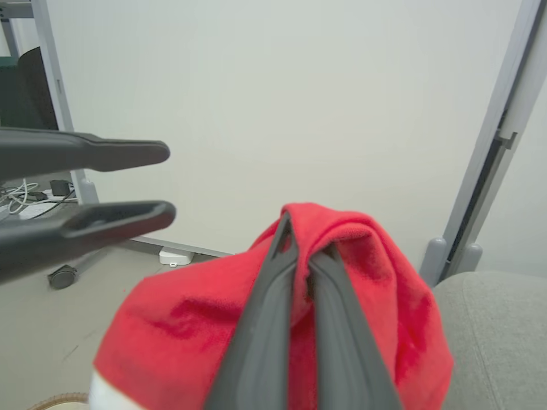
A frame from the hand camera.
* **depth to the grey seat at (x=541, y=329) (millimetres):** 261
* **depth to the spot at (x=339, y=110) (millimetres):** 564
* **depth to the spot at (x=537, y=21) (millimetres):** 408
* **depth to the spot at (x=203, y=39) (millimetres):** 581
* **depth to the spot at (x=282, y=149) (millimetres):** 638
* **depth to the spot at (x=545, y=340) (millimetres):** 249
